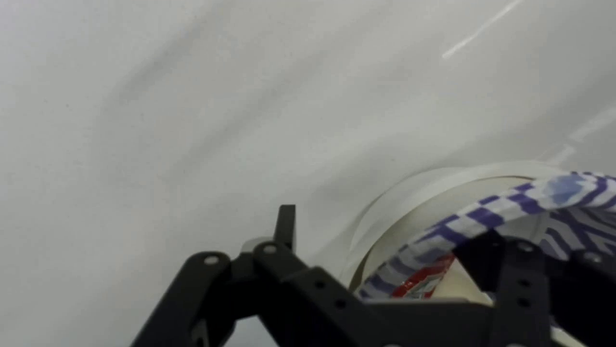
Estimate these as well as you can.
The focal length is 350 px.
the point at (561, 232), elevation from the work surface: 0.057 meters
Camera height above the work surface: 0.175 meters
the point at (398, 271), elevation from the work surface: 0.080 meters
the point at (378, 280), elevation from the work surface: 0.079 meters
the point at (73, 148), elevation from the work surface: 0.000 meters
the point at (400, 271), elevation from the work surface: 0.080 meters
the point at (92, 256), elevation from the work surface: 0.000 meters
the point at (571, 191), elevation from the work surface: 0.086 meters
